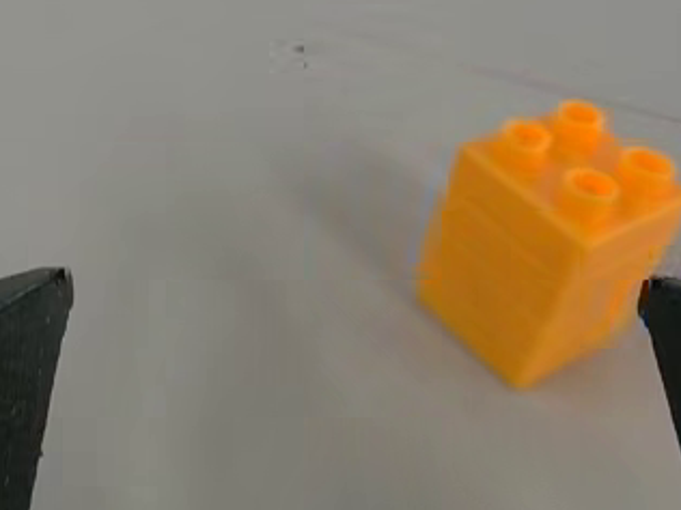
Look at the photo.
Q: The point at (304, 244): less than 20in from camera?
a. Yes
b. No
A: a
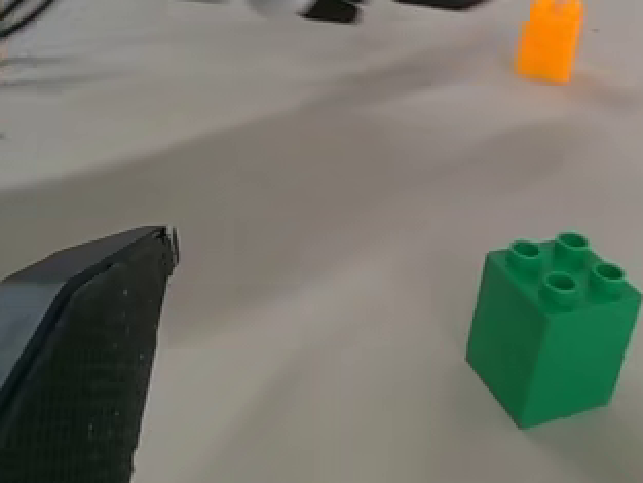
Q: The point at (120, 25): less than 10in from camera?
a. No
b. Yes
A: a
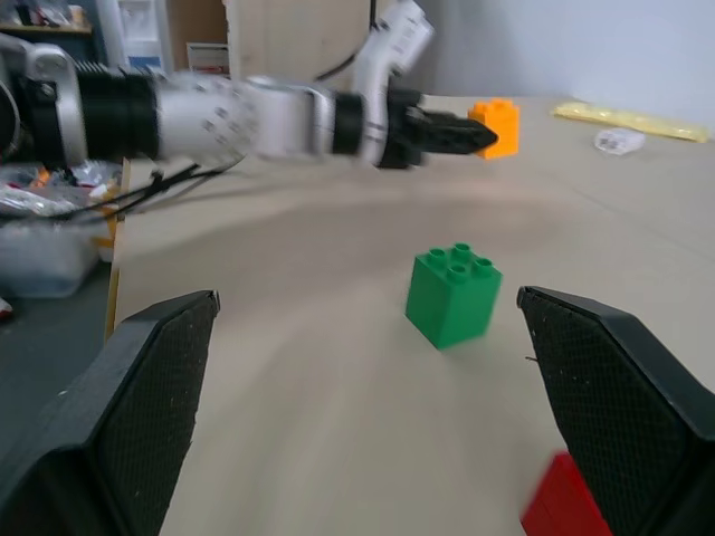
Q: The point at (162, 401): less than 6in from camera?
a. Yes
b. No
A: a
